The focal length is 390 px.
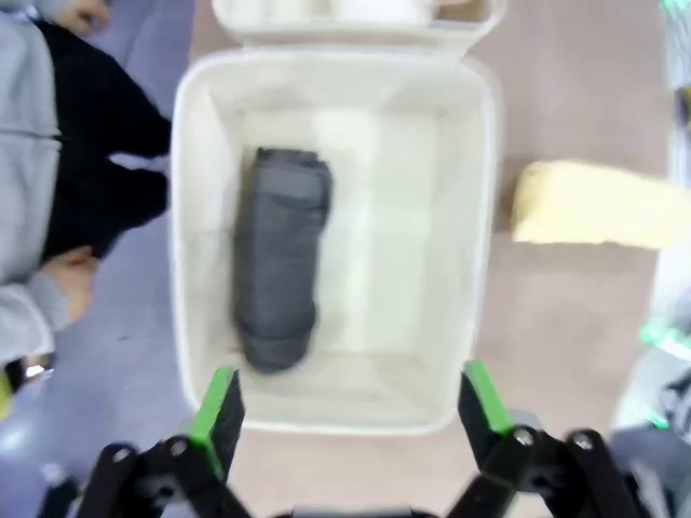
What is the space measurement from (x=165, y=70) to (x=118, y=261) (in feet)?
2.135

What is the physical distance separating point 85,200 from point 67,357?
1.219 m

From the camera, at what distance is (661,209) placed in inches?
12.40

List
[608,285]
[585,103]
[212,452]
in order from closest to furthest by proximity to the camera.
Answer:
[212,452]
[585,103]
[608,285]

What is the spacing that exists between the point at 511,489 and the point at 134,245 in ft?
4.354

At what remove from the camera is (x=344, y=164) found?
37.9 centimetres

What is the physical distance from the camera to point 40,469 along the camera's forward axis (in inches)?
55.07

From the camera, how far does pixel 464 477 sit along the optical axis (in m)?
0.468

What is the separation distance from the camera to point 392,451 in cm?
45.7

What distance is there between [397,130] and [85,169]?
0.396 m

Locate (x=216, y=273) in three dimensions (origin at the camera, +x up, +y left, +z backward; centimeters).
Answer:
(-0.8, 11.7, -34.6)

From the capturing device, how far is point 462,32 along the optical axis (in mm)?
243

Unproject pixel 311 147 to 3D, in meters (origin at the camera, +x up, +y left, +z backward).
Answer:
(0.116, 0.033, -0.375)

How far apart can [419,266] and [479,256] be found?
0.135 metres

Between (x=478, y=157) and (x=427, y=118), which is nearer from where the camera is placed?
(x=478, y=157)

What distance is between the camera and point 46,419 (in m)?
1.329

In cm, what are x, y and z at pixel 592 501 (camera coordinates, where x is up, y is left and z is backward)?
(-5.6, -5.8, -6.7)

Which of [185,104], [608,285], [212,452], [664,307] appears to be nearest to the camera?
[212,452]

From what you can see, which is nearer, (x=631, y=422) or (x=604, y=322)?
(x=604, y=322)

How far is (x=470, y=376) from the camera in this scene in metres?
0.123

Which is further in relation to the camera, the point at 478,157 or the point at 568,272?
the point at 568,272

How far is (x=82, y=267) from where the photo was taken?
16.43 inches

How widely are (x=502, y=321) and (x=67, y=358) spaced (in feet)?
5.158
